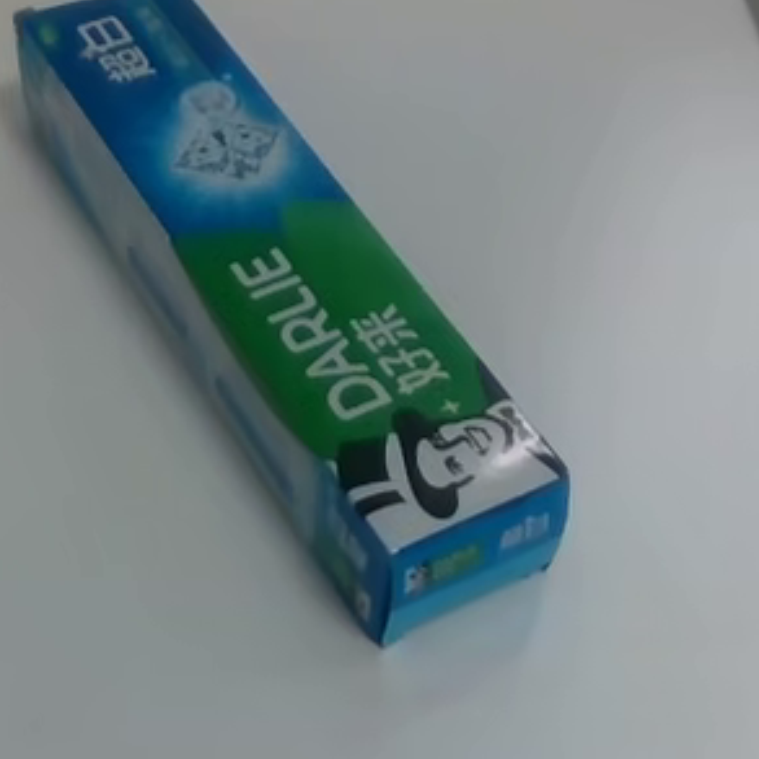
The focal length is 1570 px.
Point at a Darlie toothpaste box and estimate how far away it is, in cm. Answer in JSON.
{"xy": [410, 472], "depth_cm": 40.5}
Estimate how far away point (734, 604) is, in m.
0.439
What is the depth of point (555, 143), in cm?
55.4
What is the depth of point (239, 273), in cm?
44.3
